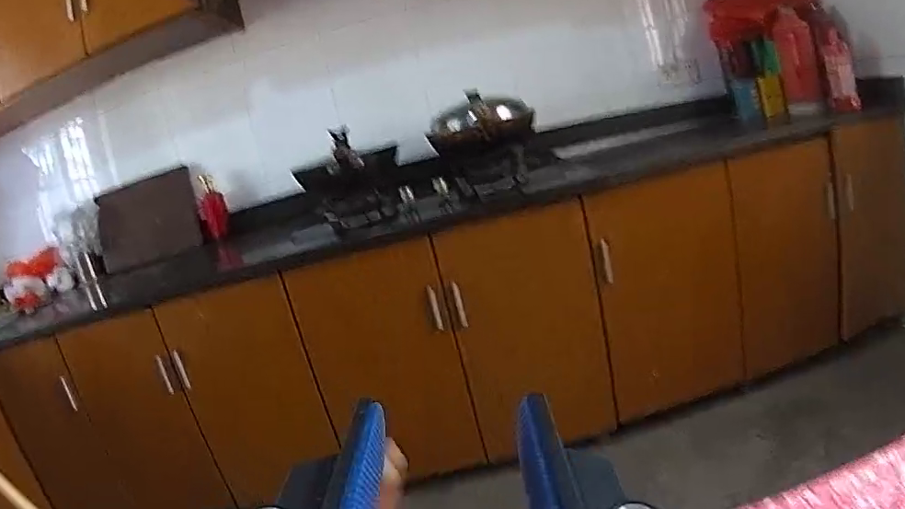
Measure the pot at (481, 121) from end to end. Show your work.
Actual size ~ 28.2 cm
Edges: (429, 131), (529, 106)
Size in pixels = sqrt((529 - 429)**2 + (131 - 106)**2) = 103 px
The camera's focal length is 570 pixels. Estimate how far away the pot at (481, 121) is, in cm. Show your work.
Distance = focal length * actual size / size in pixels = 570 * 28.2 / 103 = 156.1 cm
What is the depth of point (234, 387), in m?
1.411
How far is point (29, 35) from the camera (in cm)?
131.4
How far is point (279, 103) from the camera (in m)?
1.786
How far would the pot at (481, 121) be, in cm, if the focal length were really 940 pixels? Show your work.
Distance = focal length * actual size / size in pixels = 940 * 28.2 / 103 = 257.4 cm
